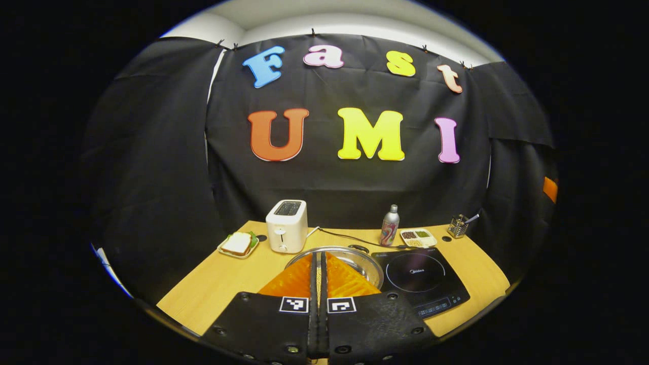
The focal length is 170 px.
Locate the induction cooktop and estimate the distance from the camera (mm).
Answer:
(421, 281), 288 mm

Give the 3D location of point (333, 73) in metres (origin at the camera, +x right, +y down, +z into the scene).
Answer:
(0.050, -0.668, 0.666)

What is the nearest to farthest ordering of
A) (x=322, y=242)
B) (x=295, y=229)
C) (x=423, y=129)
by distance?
(x=295, y=229) → (x=322, y=242) → (x=423, y=129)

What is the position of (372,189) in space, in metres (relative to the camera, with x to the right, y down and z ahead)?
(0.238, 0.027, 0.771)

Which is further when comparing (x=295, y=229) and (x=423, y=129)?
(x=423, y=129)

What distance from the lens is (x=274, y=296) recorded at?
66 millimetres

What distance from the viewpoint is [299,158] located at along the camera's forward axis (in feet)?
2.50

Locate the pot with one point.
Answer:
(355, 261)

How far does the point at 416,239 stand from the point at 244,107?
41.92 inches

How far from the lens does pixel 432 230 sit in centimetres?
58.6

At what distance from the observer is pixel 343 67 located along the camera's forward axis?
2.156 feet

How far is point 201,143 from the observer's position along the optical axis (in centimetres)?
67.7

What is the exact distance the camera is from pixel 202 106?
624 mm

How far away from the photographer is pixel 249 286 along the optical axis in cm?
34.1

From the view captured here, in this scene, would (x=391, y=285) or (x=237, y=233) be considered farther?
(x=237, y=233)

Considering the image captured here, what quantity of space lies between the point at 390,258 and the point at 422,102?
0.90 metres

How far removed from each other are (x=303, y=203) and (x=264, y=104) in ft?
1.94

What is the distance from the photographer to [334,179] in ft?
2.56

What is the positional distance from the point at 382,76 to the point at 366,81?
4.51 inches
